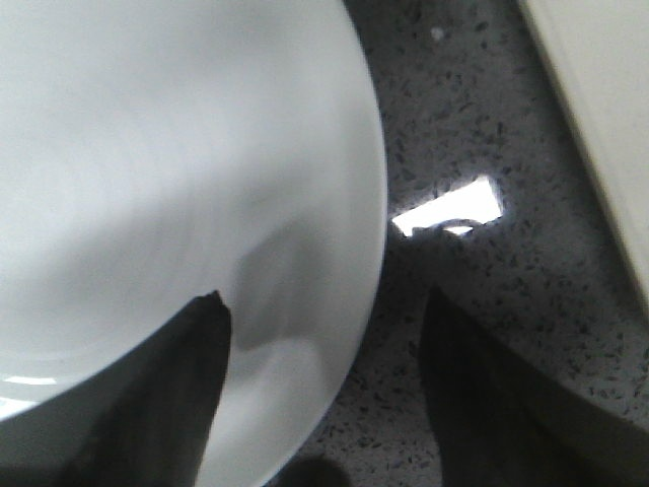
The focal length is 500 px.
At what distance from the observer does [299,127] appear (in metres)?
0.120

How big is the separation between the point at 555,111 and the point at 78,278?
12.7cm

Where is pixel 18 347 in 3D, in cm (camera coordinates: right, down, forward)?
(-8.1, 3.3, 13.3)

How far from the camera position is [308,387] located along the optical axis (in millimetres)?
125

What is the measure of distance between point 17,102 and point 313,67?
0.074m

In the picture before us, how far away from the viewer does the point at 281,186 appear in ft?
0.405

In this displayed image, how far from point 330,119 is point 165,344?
6.2 centimetres

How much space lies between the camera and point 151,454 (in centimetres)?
8.2

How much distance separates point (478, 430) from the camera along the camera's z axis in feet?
0.294

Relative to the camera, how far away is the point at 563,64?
11.1 centimetres

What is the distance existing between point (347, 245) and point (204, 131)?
0.045 metres

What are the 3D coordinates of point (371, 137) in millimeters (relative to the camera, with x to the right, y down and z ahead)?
(11, -20, 118)

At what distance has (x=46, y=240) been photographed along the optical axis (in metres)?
0.128

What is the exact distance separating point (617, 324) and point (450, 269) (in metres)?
0.044

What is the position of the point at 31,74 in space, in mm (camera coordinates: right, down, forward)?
(-72, -36, 123)

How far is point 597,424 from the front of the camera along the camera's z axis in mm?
71

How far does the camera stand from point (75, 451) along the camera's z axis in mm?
62

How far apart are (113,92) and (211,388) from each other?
2.93 inches
